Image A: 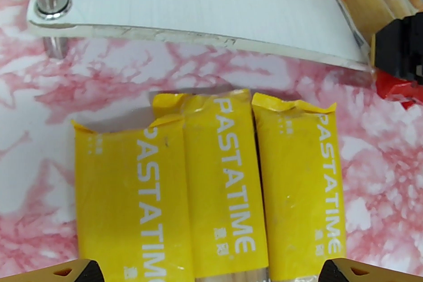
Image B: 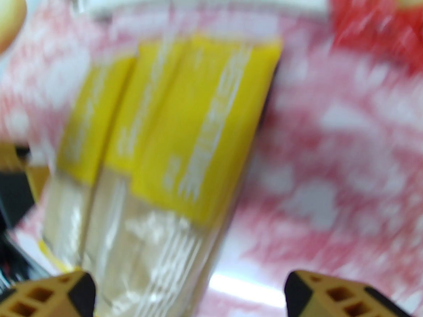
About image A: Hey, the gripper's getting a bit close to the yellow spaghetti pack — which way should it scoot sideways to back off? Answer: left
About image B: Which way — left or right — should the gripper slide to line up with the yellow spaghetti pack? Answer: left
